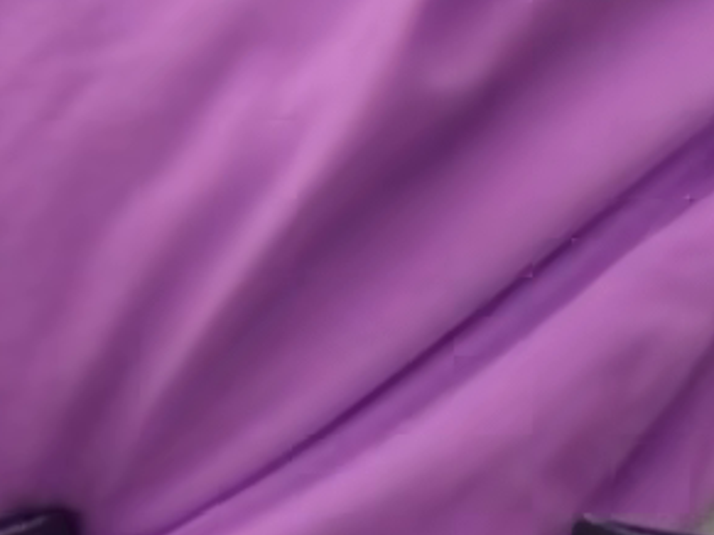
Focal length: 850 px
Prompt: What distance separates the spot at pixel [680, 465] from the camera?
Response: 4.5 in

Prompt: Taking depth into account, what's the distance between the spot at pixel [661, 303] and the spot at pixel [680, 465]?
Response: 1.0 in

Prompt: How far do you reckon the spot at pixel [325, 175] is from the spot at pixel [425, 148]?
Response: 0.6 in

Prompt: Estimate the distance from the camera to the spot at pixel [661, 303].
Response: 4.3 in

